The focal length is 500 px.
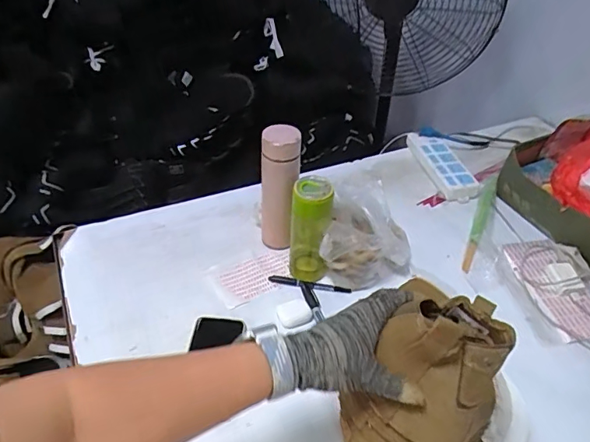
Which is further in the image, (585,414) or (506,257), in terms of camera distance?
(506,257)

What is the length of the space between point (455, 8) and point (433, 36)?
0.326 feet

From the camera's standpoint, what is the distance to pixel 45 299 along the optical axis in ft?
4.984

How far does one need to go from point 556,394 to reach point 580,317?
168mm

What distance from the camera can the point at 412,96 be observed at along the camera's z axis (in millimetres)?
1579

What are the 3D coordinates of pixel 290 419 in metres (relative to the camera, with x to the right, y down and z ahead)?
(-0.006, 0.275, 0.689)

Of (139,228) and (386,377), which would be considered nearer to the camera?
(386,377)

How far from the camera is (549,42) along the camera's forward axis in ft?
4.564

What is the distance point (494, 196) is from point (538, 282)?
0.247 metres

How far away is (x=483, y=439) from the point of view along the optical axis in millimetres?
603

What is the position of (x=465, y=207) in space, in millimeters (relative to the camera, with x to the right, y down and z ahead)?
(367, -29, 1071)

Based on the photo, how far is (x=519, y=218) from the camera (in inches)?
40.75

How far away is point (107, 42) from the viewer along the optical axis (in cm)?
176.7

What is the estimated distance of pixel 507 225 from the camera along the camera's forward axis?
1.016 m

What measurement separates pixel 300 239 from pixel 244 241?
4.90 inches

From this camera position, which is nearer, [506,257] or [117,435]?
[117,435]

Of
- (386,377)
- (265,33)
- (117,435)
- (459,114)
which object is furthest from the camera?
(265,33)

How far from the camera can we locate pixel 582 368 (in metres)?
0.787

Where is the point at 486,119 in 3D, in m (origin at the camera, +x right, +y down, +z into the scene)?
(0.615, -0.327, 1.604)

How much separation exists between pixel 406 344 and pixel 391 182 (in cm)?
71.4

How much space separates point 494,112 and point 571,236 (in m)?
0.781

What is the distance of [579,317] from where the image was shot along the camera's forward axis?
850 millimetres

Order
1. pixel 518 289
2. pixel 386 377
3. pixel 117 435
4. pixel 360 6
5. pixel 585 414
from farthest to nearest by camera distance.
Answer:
pixel 360 6
pixel 518 289
pixel 585 414
pixel 386 377
pixel 117 435
